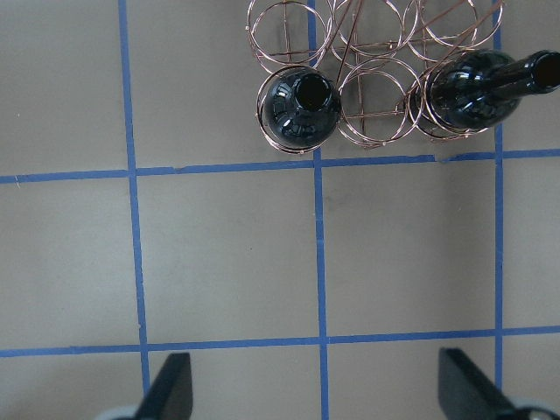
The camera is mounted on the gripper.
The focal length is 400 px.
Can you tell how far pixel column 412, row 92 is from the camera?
19.0 in
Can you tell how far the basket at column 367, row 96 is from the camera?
20.6 in
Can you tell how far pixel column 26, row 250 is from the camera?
21.3 in
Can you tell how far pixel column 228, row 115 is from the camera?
20.7 in
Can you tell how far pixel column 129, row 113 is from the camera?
20.7 in
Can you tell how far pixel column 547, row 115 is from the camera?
20.7 in
